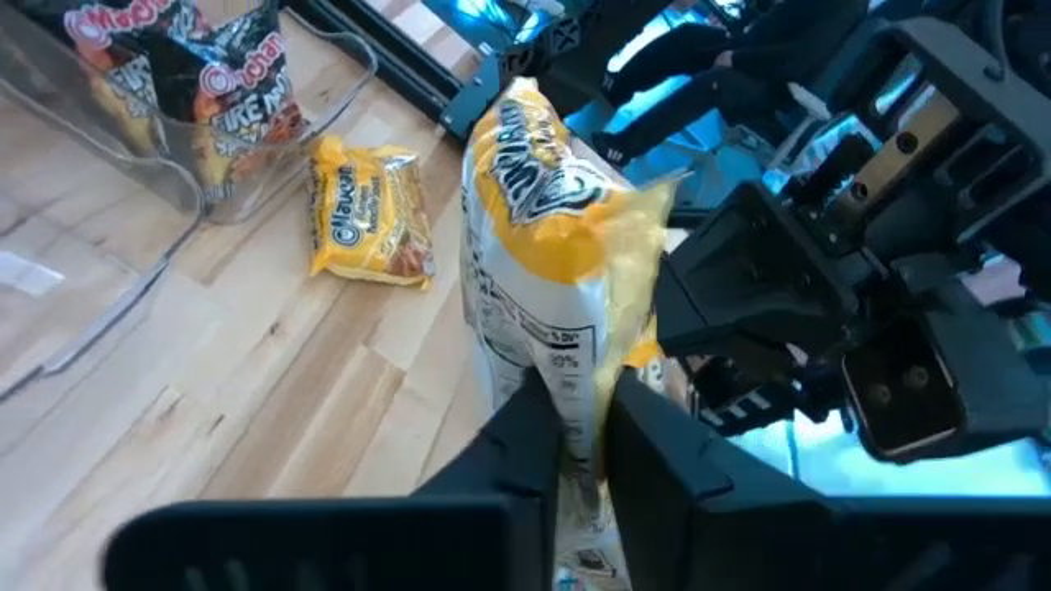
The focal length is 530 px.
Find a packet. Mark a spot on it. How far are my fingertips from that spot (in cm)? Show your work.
Where the fingertips would meet: pixel (579, 394), depth ≈ 11.0 cm
Packet: pixel (367, 189), depth ≈ 45.1 cm
Ahead = object depth - fingertip depth = 45.1 - 11.0 = 34.1 cm
Right of the fingertips ≈ -14.9 cm
Down from the fingertips ≈ -11.4 cm
Distance = √(ahead² + right² + down²) = √(34.1² + (-14.9)² + (-11.4)²) = 38.9 cm
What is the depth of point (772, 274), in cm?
19.3
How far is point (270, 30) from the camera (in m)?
0.384
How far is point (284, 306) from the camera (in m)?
0.401
